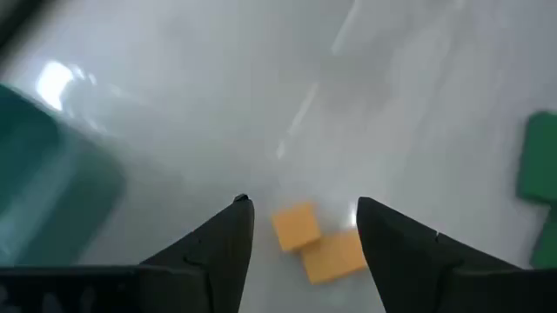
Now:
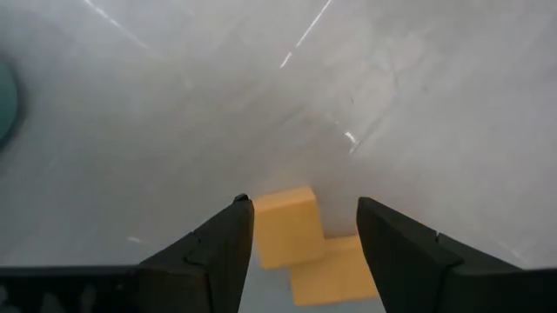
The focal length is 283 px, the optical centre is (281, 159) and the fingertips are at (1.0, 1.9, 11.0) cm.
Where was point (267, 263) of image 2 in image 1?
[285, 246]
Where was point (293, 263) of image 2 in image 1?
[302, 243]
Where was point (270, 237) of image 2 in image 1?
[284, 228]
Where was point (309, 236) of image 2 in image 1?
[308, 223]
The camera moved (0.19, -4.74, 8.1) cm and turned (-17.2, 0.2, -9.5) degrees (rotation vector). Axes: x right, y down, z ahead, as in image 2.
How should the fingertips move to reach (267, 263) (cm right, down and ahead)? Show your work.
In image 1: (285, 246)
Lens distortion: small
Without the rotation = (285, 246) rotated by (17.2, -0.2, 9.5) degrees = (277, 158)
Shift in y = 158 - 263 = -105 px
Pixels from centre = 158 - 159 = -1 px
Depth = (focal length * move down - pixels from centre * move ahead) / shift = (283 * (-4.74) - (-1) * 8.1) / (-105) = (-1341.42 - (-8.1)) / (-105) = -1333.32 / (-105) = 12.7 cm
Right of the camera = (x - centre x) * depth / focal length = (267 - 281) * 12.7 / 283 = -0.6 cm
Down from the camera = (y - centre y) * depth / focal length = (263 - 159) * 12.7 / 283 = 4.7 cm
From the fingertips = (right, down, depth) - fingertips = (-0.6, 4.7, 12.7) - (1.0, 1.9, 11.0) = (-1.6, 2.8, 1.7) cm
Would the fingertips close on that exact spot? no
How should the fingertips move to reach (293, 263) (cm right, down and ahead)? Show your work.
In image 1: (302, 243)
Lens distortion: small
Without the rotation = (302, 243) rotated by (17.2, -0.2, 9.5) degrees = (293, 158)
Shift in y = 158 - 263 = -105 px
Pixels from centre = 158 - 159 = -1 px
Depth = (focal length * move down - pixels from centre * move ahead) / shift = (283 * (-4.74) - (-1) * 8.1) / (-105) = (-1341.42 - (-8.1)) / (-105) = -1333.32 / (-105) = 12.7 cm
Right of the camera = (x - centre x) * depth / focal length = (293 - 281) * 12.7 / 283 = 0.5 cm
Down from the camera = (y - centre y) * depth / focal length = (263 - 159) * 12.7 / 283 = 4.7 cm
From the fingertips = (right, down, depth) - fingertips = (0.5, 4.7, 12.7) - (1.0, 1.9, 11.0) = (-0.5, 2.8, 1.7) cm
Would the fingertips close on that exact spot? no
